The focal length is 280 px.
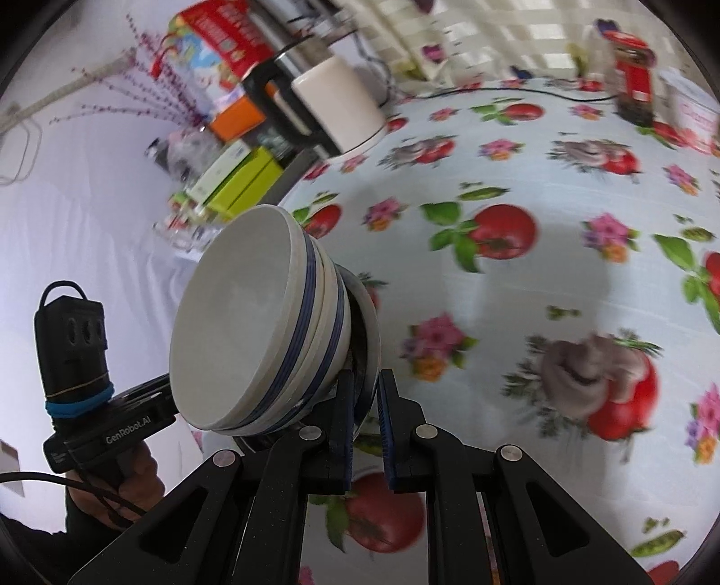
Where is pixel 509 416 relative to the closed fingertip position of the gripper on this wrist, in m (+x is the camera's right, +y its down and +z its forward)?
(0.097, 0.036, 0.022)

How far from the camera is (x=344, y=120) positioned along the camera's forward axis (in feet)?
1.245

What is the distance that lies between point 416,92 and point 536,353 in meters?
0.556

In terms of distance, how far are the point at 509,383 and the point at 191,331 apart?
0.696 feet

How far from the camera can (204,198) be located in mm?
452

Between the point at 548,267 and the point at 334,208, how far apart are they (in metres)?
0.290

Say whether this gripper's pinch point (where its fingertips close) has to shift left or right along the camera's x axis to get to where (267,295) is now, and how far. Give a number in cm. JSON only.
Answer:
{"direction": "left", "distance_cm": 5.4}

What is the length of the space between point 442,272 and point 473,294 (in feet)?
0.121

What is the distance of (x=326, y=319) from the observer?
0.108 metres

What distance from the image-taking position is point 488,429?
6.09 inches

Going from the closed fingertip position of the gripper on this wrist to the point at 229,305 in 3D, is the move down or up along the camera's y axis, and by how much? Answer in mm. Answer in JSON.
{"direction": "up", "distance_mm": 37}

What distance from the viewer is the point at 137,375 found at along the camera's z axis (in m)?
0.904

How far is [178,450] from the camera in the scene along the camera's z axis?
1.031 m

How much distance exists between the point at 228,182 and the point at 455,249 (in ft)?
1.462

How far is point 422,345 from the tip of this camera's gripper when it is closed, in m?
0.096

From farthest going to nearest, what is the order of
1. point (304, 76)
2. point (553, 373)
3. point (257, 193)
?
point (257, 193) > point (304, 76) > point (553, 373)

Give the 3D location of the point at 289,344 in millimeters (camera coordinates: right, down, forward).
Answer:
(-24, 13, 93)

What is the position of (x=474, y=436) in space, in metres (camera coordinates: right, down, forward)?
(0.076, 0.086, 0.157)

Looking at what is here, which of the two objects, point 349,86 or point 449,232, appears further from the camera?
point 349,86

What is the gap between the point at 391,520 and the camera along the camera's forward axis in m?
0.154

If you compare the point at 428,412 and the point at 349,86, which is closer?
the point at 428,412

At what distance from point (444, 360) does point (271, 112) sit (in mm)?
393

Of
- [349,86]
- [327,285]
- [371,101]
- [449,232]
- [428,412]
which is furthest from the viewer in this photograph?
[371,101]

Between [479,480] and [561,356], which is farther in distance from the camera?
[561,356]

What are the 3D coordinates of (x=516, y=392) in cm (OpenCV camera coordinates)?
(10.4, 5.7, 15.5)

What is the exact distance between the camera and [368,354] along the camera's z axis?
4.91 inches

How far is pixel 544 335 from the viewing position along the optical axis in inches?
6.33
